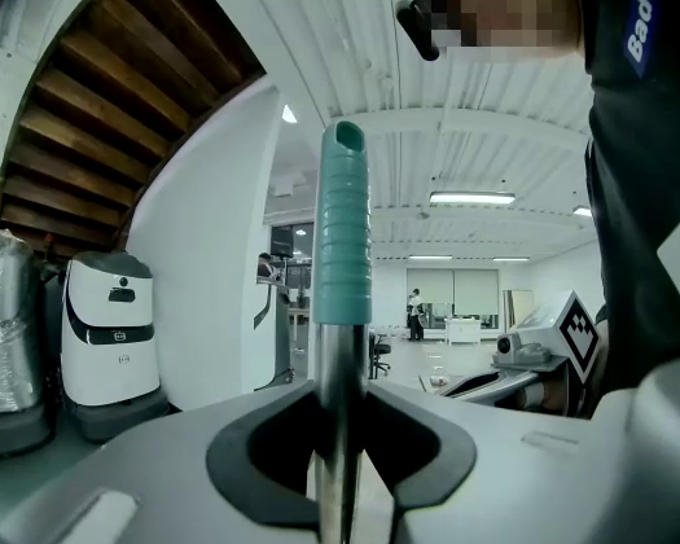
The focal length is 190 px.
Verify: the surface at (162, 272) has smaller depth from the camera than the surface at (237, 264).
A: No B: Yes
A

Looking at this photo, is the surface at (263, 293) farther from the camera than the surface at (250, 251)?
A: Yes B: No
A

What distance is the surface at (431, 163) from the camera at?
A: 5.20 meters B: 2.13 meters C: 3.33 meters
B

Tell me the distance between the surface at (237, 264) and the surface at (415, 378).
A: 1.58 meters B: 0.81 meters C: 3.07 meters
C

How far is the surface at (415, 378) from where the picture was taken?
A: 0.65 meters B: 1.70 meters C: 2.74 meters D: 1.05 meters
C

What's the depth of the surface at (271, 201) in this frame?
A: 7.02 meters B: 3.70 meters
A

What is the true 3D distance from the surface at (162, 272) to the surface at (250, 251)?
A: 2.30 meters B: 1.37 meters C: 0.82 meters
C

